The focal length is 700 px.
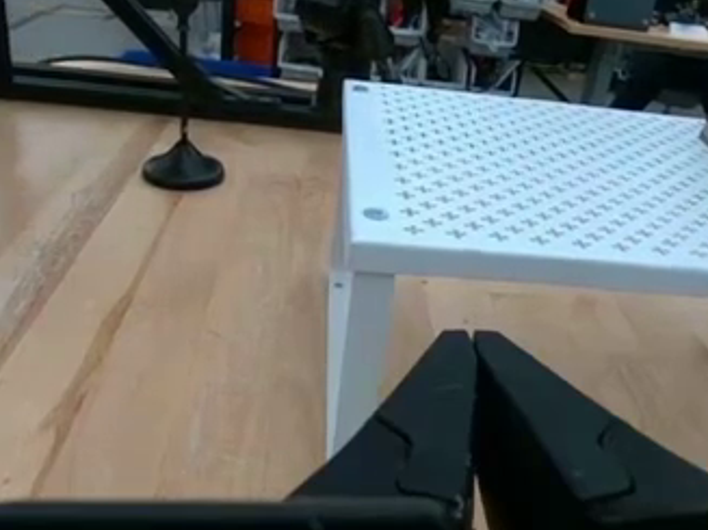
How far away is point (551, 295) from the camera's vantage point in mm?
515

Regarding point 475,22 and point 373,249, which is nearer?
point 373,249

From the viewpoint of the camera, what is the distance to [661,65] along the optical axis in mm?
2461

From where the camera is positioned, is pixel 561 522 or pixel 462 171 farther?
pixel 462 171

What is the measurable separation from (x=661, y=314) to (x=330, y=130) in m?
0.42

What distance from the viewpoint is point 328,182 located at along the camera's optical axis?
0.65m

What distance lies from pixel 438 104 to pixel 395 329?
14.5 centimetres

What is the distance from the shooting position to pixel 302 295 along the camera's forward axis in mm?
481

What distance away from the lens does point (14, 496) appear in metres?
0.32

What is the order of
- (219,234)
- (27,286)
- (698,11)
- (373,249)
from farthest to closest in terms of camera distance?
(698,11) → (219,234) → (27,286) → (373,249)

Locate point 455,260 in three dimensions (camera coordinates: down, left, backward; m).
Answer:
(-0.002, -0.037, -0.253)

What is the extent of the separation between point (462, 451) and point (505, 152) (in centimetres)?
30.4

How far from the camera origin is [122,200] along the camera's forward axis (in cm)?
57.8

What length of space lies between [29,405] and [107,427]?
0.04 metres

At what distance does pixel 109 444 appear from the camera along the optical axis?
0.35 m

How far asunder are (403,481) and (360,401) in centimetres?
23.4

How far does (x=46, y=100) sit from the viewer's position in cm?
75.9

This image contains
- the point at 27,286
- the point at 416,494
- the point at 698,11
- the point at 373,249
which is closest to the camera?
the point at 416,494

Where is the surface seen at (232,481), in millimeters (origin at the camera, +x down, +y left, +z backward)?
(100, 55, -334)

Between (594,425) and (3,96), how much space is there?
809 mm

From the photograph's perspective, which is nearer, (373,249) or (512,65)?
(373,249)

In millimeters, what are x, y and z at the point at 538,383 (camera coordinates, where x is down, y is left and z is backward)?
(14, -22, -84)

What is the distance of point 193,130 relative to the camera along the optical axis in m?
0.73
